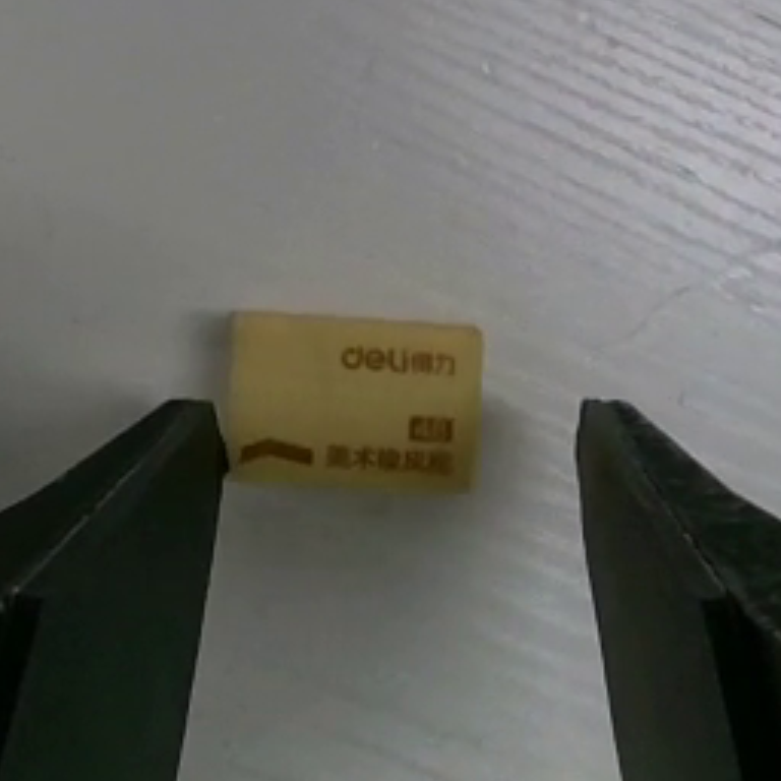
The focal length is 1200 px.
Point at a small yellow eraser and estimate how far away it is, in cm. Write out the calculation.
Pixel: (343, 404)
Edge pixels: (231, 395), (480, 412)
Apparent size = sqrt((480 - 231)**2 + (412 - 395)**2) = 250 px
Physical size ~ 3.2 cm
Distance = focal length * physical size / apparent size = 1200 * 3.2 / 250 = 15.4 cm
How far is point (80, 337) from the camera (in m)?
0.161
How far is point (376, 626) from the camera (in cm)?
16.9
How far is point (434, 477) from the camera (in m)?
0.154
